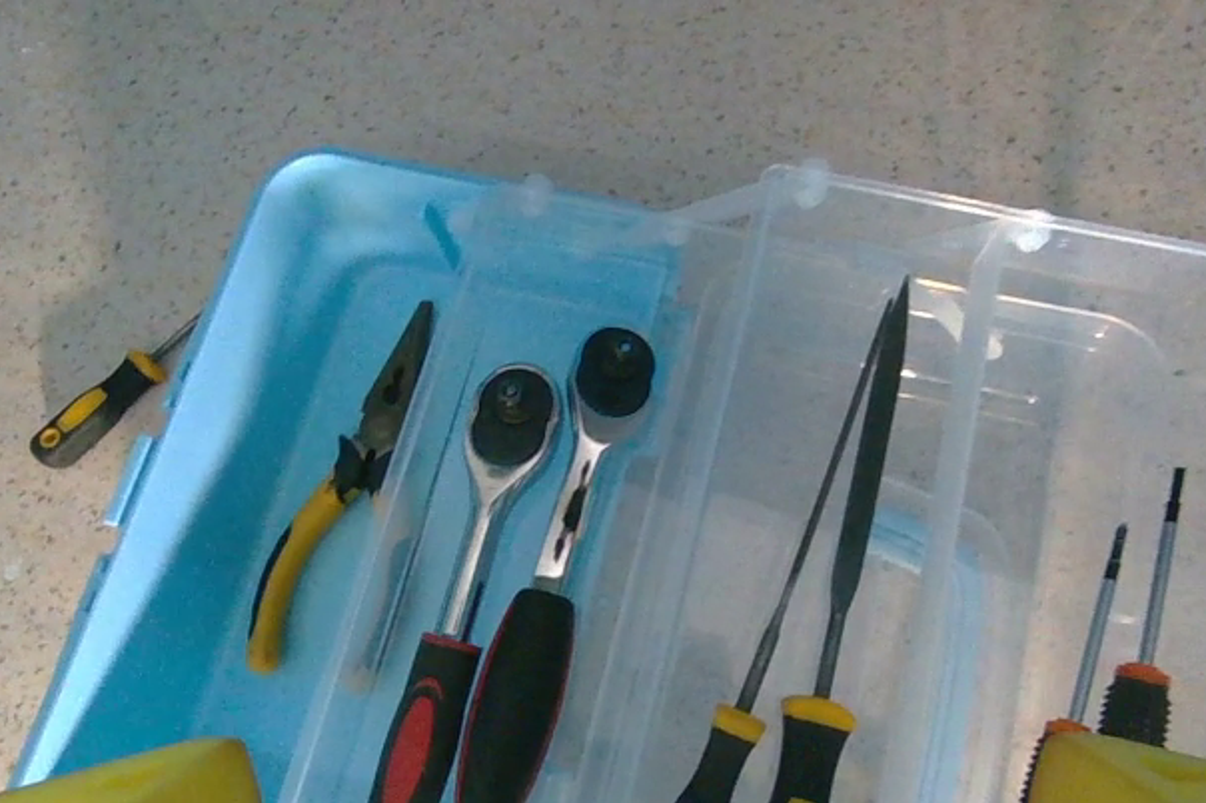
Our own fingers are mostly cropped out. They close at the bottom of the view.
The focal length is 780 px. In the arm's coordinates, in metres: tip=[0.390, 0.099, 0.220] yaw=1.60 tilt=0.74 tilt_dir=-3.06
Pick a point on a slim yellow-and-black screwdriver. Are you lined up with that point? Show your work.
Slim yellow-and-black screwdriver: at (102, 412)
Spot straight below the gripper: (667, 735)
Offset right in the picture ≈ -0.237 m
Offset up in the picture ≈ 0.131 m
Picture right, in the arm's axes = (cos(yaw), sin(yaw)) = (cos(1.60), sin(1.60)) = (-0.029, 1.000)
Picture up, in the arm's axes = (-sin(yaw), cos(yaw)) = (-1.000, -0.029)
Move = offset right × picture right + offset up × picture up = -0.237 × (-0.029, 1.000) + 0.131 × (-1.000, -0.029) = (-0.124, -0.241) m
Target = tip + move = (0.390, 0.099) + (-0.124, -0.241) = (0.266, -0.142) m
Length of the move = √((-0.124)² + (-0.241)²) = 0.271 m
Lined up (within 0.02 m)? 0.271 ≥ 0.02, so no
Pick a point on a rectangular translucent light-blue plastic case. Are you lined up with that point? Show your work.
Rectangular translucent light-blue plastic case: at (290, 260)
Spot straight below the gripper: (667, 735)
Offset right in the picture ≈ -0.140 m
Offset up in the picture ≈ 0.174 m
Picture right, in the arm's axes = (cos(yaw), sin(yaw)) = (cos(1.60), sin(1.60)) = (-0.029, 1.000)
Picture up, in the arm's axes = (-sin(yaw), cos(yaw)) = (-1.000, -0.029)
Move = offset right × picture right + offset up × picture up = -0.140 × (-0.029, 1.000) + 0.174 × (-1.000, -0.029) = (-0.170, -0.145) m
Target = tip + move = (0.390, 0.099) + (-0.170, -0.145) = (0.220, -0.046) m
Length of the move = √((-0.170)² + (-0.145)²) = 0.223 m
Lined up (within 0.02 m)? 0.223 ≥ 0.02, so no
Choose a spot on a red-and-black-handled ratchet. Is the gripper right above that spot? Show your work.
Red-and-black-handled ratchet: at (420, 740)
Spot straight below the gripper: (667, 735)
Offset right in the picture ≈ -0.065 m
Offset up in the picture ≈ 0.001 m
Picture right, in the arm's axes = (cos(yaw), sin(yaw)) = (cos(1.60), sin(1.60)) = (-0.029, 1.000)
Picture up, in the arm's axes = (-sin(yaw), cos(yaw)) = (-1.000, -0.029)
Move = offset right × picture right + offset up × picture up = -0.065 × (-0.029, 1.000) + 0.001 × (-1.000, -0.029) = (0.001, -0.065) m
Target = tip + move = (0.390, 0.099) + (0.001, -0.065) = (0.391, 0.034) m
Length of the move = √(0.001² + (-0.065)²) = 0.065 m
Lined up (within 0.02 m)? 0.065 ≥ 0.02, so no
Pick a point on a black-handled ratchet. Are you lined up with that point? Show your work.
Black-handled ratchet: at (522, 712)
Spot straight below the gripper: (667, 735)
Offset right in the picture ≈ -0.038 m
Offset up in the picture ≈ 0.008 m
Picture right, in the arm's axes = (cos(yaw), sin(yaw)) = (cos(1.60), sin(1.60)) = (-0.029, 1.000)
Picture up, in the arm's axes = (-sin(yaw), cos(yaw)) = (-1.000, -0.029)
Move = offset right × picture right + offset up × picture up = -0.038 × (-0.029, 1.000) + 0.008 × (-1.000, -0.029) = (-0.007, -0.038) m
Target = tip + move = (0.390, 0.099) + (-0.007, -0.038) = (0.383, 0.061) m
Length of the move = √((-0.007)² + (-0.038)²) = 0.039 m
Lined up (within 0.02 m)? 0.039 ≥ 0.02, so no
